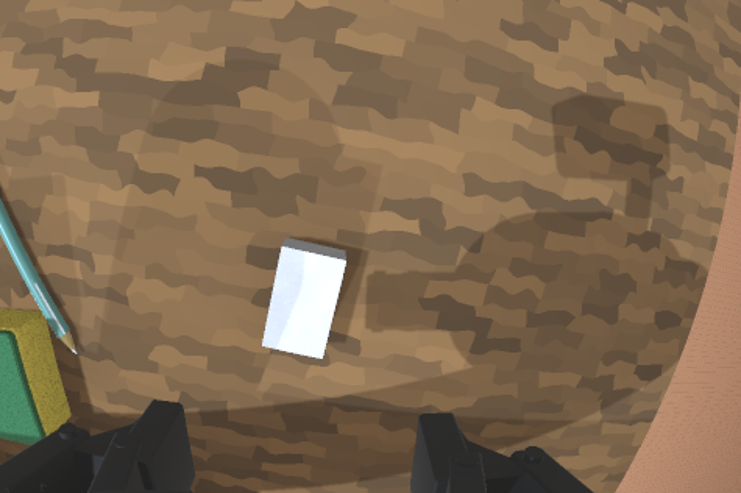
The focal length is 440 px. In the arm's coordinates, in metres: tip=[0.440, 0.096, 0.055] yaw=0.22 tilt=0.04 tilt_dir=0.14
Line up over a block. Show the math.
Block: pixel (304, 297)
Going straight down, the gripper lands at: (312, 312)
Error right in the image ≈ -0.002 m
Error up in the image ≈ 0.008 m
Image right, in the arm's axes = (cos(yaw), sin(yaw)) = (cos(0.22), sin(0.22)) = (0.976, 0.218)
Image up, in the arm's axes = (-sin(yaw), cos(yaw)) = (-0.218, 0.976)
Move = error right · image right + error up · image up = -0.002 · (0.976, 0.218) + 0.008 · (-0.218, 0.976) = (-0.004, 0.007) m
Target = tip + move = (0.440, 0.096) + (-0.004, 0.007) = (0.436, 0.103) m
Distance to move = √((-0.004)² + 0.007²) = 0.008 m
Lined up to begin with (within 0.02 m)? 0.008 < 0.02, so yes
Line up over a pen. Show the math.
Pen: pixel (21, 255)
Going straight down, the gripper lands at: (312, 312)
Error right in the image ≈ -0.167 m
Error up in the image ≈ 0.020 m
Image right, in the arm's axes = (cos(yaw), sin(yaw)) = (cos(0.22), sin(0.22)) = (0.976, 0.218)
Image up, in the arm's axes = (-sin(yaw), cos(yaw)) = (-0.218, 0.976)
Move = error right · image right + error up · image up = -0.167 · (0.976, 0.218) + 0.020 · (-0.218, 0.976) = (-0.167, -0.017) m
Target = tip + move = (0.440, 0.096) + (-0.167, -0.017) = (0.273, 0.079) m
Distance to move = √((-0.167)² + (-0.017)²) = 0.168 m
Lined up to begin with (within 0.02 m)? 0.168 ≥ 0.02, so no
